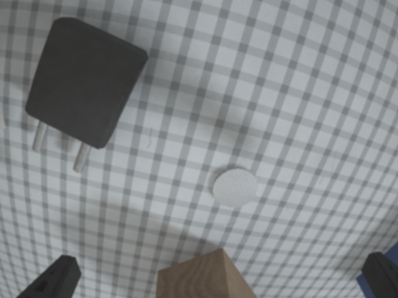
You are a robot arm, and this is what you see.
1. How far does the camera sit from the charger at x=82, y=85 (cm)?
About 8 cm from the camera.
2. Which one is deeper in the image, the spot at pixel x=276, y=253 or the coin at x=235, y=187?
I think the spot at pixel x=276, y=253.
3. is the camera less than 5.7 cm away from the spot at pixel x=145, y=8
no
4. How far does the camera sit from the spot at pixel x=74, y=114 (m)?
It's roughly 0.09 m from the lens.
